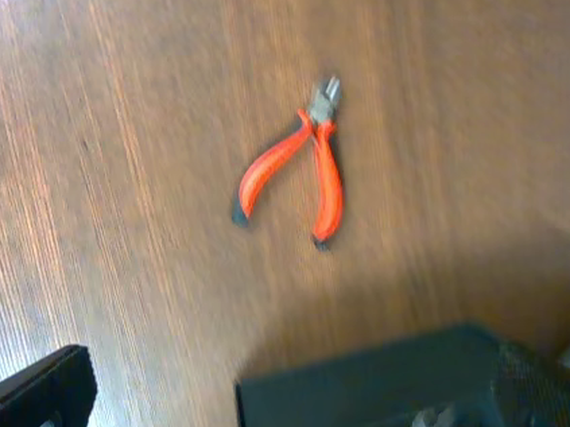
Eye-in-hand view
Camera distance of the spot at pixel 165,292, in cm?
Estimated at 28.9 centimetres.
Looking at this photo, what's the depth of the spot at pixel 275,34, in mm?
About 274 millimetres.
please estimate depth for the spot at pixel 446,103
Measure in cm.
Depth: 29.9 centimetres.
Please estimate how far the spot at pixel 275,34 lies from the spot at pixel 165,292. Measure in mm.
The distance is about 180 millimetres.
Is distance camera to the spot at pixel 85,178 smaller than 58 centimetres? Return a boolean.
True
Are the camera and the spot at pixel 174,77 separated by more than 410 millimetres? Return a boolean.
False
